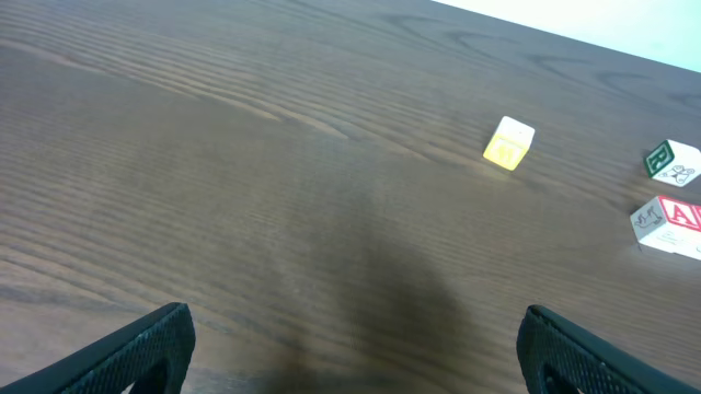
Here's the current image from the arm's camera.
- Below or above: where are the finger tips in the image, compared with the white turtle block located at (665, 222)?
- Below
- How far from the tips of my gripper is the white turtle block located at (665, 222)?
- Around 300 mm
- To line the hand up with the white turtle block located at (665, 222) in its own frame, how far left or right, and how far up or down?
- 242 mm right, then 65 mm down
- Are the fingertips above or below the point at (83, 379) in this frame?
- Above
